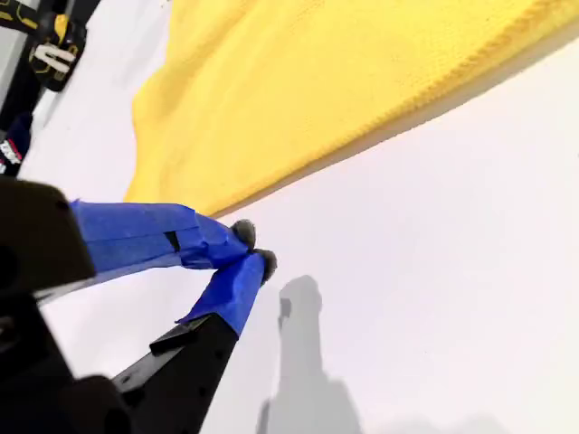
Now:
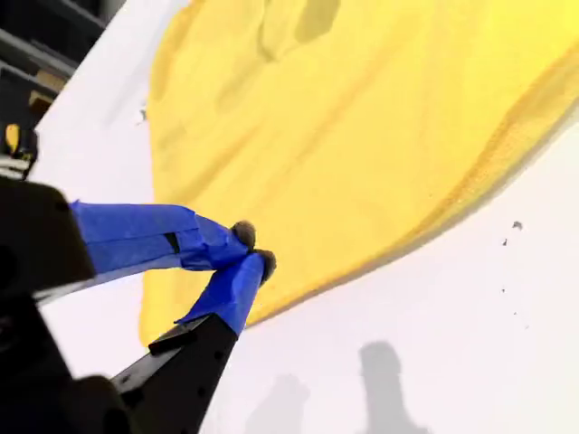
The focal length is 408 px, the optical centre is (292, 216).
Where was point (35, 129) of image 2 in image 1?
[86, 25]
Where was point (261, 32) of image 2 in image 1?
out of view
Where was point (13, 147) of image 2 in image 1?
[60, 37]
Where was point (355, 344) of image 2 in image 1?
[331, 239]
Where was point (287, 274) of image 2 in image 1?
[271, 152]
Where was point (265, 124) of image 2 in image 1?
out of view
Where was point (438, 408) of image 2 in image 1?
[421, 331]
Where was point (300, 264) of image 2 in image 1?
[288, 139]
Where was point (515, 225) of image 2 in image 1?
out of view
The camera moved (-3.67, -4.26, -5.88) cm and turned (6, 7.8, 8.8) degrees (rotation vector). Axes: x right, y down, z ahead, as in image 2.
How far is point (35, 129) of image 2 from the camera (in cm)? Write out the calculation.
Same point in image 1: (86, 25)
Lens distortion: small
Without the rotation = (86, 25) rotated by (-6, -7.8, -8.8) degrees = (-5, 100)
Disparity in x = -5 − 35 = -40 px
Pixels from centre = -5 − 292 = -297 px
Depth = (focal length × move right − pixels from centre × move ahead) ÷ disparity = (408 × (-3.67) − (-297) × (-5.88)) ÷ (-40) = (-1497.36 − 1746.36) ÷ (-40) = -3243.72 ÷ (-40) = 81.1 cm
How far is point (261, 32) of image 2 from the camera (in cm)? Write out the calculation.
Same point in image 1: out of view, so can't triangulate
Depth by eye ≈ 32.2 cm
